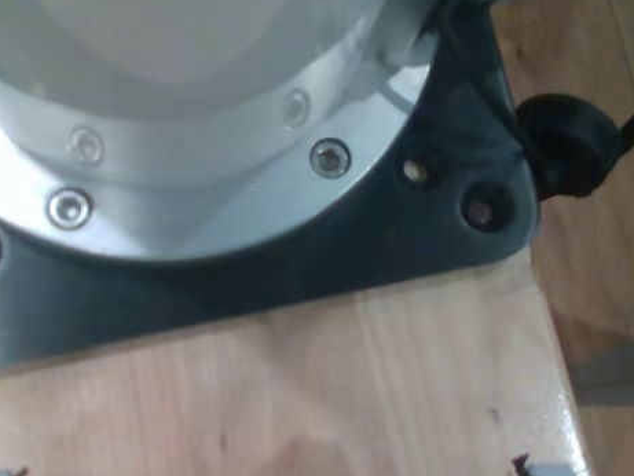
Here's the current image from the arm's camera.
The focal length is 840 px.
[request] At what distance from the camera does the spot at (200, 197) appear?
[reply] About 17.1 centimetres.
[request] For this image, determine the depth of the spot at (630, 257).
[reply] About 97.6 centimetres.
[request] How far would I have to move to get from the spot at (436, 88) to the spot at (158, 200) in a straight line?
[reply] About 6.8 centimetres.
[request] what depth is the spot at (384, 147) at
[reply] About 17.8 centimetres.
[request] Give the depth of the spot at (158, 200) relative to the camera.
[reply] About 17.0 centimetres.
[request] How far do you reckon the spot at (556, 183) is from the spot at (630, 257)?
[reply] About 83.7 centimetres.
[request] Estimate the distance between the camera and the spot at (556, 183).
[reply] About 19.6 centimetres.
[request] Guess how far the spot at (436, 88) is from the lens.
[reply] About 19.2 centimetres.
